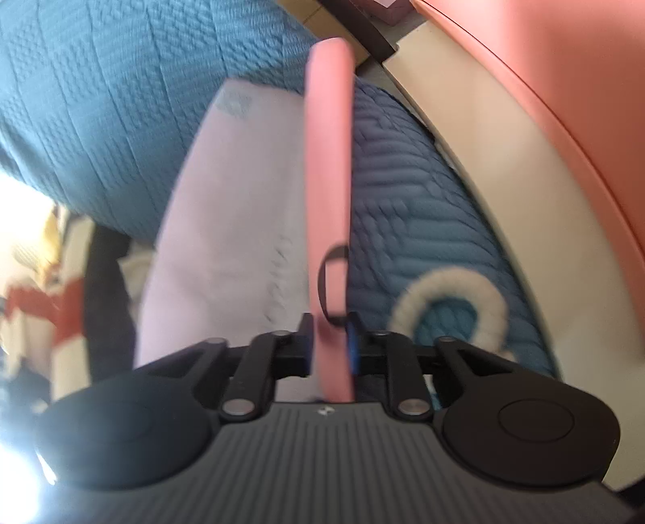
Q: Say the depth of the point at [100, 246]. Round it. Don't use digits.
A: thirty-two centimetres
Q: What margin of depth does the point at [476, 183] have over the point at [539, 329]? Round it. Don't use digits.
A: five centimetres
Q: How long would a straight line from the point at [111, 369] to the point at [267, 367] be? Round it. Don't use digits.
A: thirty-one centimetres
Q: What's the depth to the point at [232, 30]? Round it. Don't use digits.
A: seventeen centimetres
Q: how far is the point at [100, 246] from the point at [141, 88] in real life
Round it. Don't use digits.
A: twenty-two centimetres
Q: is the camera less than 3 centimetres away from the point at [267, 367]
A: no
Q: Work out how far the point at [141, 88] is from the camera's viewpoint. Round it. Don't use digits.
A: twenty centimetres
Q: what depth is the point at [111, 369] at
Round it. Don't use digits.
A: twenty-six centimetres
